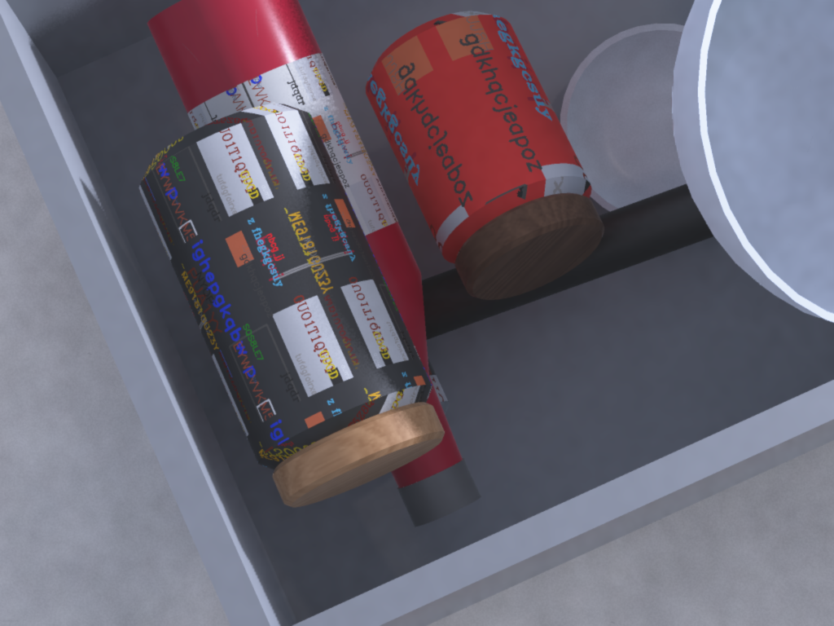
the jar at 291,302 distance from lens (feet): 3
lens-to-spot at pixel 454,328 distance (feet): 4
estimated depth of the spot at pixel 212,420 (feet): 4
